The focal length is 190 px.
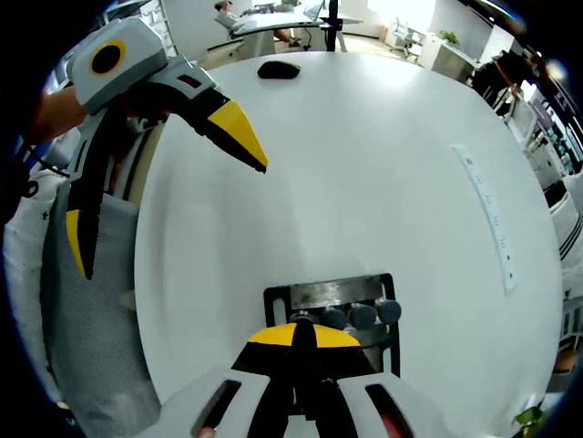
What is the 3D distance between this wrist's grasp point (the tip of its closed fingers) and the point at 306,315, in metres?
0.017

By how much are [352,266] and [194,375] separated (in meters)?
0.232

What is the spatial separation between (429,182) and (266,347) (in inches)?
11.58

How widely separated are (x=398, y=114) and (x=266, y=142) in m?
0.259

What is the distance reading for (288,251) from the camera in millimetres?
209

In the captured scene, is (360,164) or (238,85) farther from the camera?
(238,85)

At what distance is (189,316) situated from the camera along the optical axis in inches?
7.32

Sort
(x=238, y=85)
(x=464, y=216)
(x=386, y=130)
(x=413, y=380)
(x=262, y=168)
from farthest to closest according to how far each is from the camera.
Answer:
(x=238, y=85) > (x=386, y=130) > (x=464, y=216) > (x=413, y=380) > (x=262, y=168)

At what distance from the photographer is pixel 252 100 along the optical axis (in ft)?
0.979

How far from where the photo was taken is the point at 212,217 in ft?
0.733

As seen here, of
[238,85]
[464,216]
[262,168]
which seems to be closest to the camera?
[262,168]

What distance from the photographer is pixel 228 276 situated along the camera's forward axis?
0.659ft

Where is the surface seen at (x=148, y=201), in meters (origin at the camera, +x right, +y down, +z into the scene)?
(-0.240, -0.052, 0.236)

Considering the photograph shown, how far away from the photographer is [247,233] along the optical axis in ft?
0.710

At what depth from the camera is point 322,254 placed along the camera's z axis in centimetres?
20.7

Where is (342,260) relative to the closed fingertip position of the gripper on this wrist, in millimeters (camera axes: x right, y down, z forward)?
(42, -33, 79)

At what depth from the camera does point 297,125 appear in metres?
0.270

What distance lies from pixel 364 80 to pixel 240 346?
544 mm

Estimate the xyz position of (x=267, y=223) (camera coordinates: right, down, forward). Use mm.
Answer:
(-37, -12, 220)

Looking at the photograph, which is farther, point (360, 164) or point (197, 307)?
point (360, 164)

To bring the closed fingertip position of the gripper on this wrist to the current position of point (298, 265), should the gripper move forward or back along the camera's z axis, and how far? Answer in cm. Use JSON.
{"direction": "forward", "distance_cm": 7.8}

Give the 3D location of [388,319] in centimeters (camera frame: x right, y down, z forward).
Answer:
(6.6, 6.4, 12.3)

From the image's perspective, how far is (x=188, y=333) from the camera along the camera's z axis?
17.9 centimetres

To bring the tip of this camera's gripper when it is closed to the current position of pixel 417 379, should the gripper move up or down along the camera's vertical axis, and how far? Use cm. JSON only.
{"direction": "down", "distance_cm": 11.7}

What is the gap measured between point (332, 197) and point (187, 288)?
0.207 m

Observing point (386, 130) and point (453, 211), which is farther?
point (386, 130)

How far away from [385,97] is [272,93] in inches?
9.27
